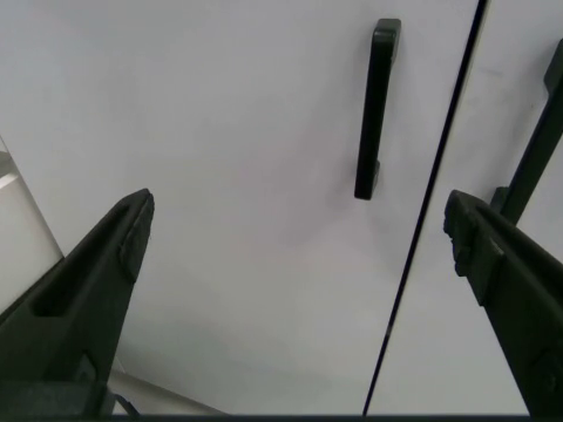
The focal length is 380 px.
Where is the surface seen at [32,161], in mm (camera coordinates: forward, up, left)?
(371, 49, 246)

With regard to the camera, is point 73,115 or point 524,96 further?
point 73,115

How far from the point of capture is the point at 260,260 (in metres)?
0.35

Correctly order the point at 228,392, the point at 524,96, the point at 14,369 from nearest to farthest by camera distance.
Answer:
the point at 14,369
the point at 524,96
the point at 228,392

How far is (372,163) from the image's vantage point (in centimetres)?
22.3

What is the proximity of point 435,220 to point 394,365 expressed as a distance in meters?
0.19

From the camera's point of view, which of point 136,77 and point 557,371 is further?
point 136,77

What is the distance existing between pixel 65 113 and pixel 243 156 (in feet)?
0.52

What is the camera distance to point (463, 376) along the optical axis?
354 millimetres

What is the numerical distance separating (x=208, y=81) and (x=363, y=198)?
12.5 cm

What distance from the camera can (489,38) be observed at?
0.19 meters

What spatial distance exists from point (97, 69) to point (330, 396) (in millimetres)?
421

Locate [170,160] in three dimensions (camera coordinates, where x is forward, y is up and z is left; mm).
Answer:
(304, 41, 88)

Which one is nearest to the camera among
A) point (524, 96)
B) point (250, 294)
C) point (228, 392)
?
point (524, 96)

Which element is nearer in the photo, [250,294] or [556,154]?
[556,154]

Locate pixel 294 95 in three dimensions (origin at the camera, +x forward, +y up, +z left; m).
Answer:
(0.234, 0.071, -0.008)

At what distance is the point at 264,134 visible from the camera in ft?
0.85

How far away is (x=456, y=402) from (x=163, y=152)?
367mm

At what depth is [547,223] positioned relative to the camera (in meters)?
0.23

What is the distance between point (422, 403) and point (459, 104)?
33.0cm

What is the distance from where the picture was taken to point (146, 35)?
0.24 meters

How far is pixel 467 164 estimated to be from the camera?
0.756 ft

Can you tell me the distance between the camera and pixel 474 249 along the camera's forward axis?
10.9cm
